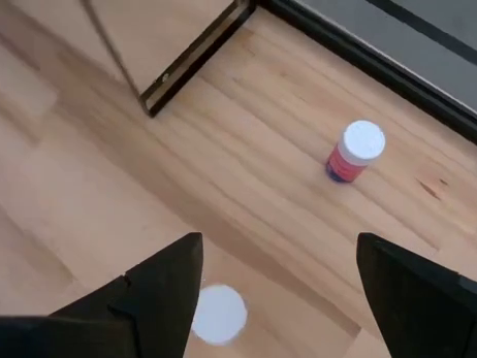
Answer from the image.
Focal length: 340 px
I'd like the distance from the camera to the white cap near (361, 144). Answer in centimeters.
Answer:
30.1 centimetres
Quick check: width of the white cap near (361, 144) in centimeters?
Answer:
4.2 centimetres
